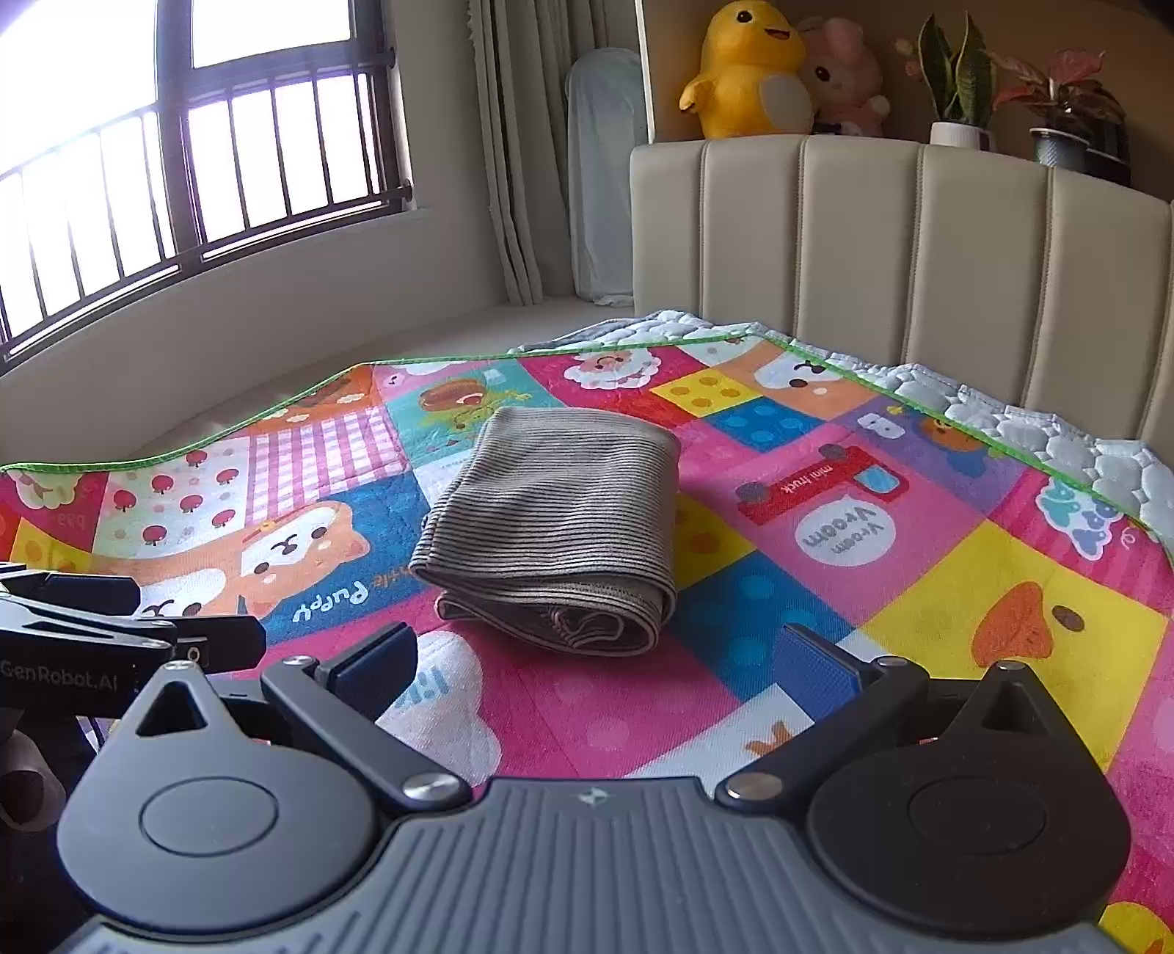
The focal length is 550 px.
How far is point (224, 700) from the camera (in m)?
0.075
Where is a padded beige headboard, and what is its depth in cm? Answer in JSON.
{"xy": [1025, 279], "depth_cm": 49.2}
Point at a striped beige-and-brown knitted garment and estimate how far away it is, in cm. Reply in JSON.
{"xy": [548, 541], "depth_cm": 34.2}
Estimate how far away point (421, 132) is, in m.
1.310
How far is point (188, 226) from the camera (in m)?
1.034
